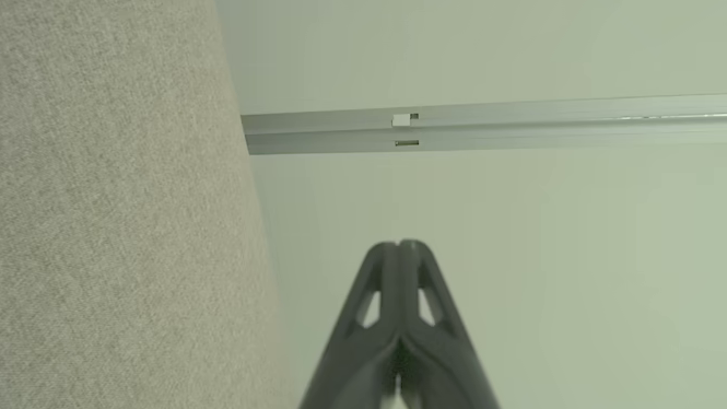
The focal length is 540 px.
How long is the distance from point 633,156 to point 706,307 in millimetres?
314

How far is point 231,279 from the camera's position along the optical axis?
1.256ft

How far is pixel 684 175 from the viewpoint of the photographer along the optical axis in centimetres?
72.7

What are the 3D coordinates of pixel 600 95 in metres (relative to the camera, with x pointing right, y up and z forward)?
(0.317, 0.146, 0.695)

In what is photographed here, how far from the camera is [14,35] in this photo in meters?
0.19

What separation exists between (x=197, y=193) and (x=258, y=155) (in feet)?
1.60

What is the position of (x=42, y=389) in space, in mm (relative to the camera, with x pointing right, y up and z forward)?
(-119, -69, 197)

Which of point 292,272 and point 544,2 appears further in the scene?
point 292,272

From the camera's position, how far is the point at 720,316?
0.83 m

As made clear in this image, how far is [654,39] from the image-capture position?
2.145 feet

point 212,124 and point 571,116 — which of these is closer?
point 212,124

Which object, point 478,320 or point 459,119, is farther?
point 478,320

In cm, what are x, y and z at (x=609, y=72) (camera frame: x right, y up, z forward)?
(32.2, 17.2, 68.0)

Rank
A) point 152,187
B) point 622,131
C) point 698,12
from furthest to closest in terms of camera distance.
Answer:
point 622,131 > point 698,12 > point 152,187

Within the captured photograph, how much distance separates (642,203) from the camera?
0.76 meters

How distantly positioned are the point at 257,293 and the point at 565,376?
71.2 centimetres

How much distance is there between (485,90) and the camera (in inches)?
28.03

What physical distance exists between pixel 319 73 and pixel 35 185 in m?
0.56

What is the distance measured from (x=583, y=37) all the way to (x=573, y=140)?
0.14m

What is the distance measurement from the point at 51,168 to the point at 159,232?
8.1 cm

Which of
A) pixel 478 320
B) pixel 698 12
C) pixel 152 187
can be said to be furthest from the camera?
pixel 478 320

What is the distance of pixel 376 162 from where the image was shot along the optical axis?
0.80 meters

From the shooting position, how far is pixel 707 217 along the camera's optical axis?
0.75 metres
